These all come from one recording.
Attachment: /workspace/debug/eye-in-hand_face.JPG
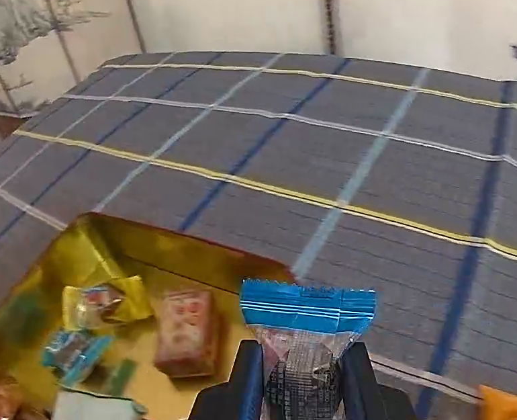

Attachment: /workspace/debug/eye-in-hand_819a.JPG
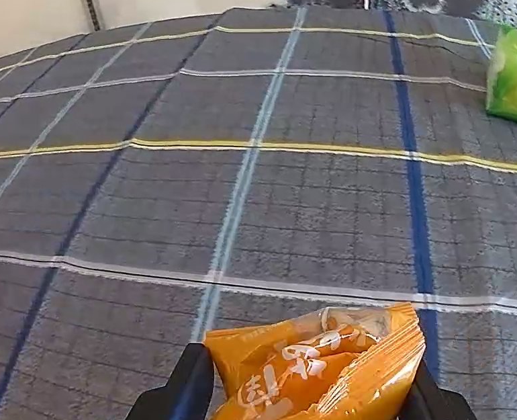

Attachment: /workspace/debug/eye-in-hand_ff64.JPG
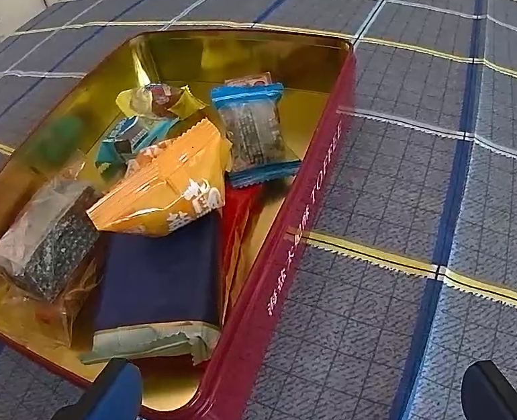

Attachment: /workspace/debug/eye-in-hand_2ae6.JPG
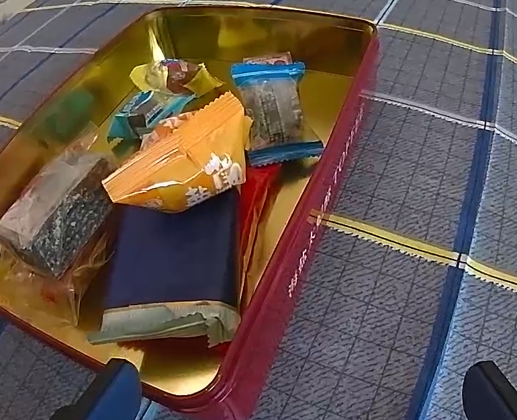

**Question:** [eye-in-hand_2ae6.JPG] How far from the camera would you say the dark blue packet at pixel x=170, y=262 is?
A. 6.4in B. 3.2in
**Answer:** A

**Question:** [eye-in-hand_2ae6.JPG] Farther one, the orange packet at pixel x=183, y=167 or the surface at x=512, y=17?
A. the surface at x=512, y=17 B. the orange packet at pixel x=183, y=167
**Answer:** A

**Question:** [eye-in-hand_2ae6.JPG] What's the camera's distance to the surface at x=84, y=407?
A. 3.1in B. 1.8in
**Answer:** A

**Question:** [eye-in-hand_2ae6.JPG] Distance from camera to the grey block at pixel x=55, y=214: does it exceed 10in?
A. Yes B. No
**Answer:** B

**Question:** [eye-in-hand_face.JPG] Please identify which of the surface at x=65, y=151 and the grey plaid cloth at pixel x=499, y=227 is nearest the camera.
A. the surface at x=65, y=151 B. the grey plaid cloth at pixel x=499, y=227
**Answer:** B

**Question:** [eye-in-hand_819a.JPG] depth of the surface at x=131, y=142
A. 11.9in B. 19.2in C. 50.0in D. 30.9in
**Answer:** A

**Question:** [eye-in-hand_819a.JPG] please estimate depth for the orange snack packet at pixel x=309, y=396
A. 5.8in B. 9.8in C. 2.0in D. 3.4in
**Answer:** D

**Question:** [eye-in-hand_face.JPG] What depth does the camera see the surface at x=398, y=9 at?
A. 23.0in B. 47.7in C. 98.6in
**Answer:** A

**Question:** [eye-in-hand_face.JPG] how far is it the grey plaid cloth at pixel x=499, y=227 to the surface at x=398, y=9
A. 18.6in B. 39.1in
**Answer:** A

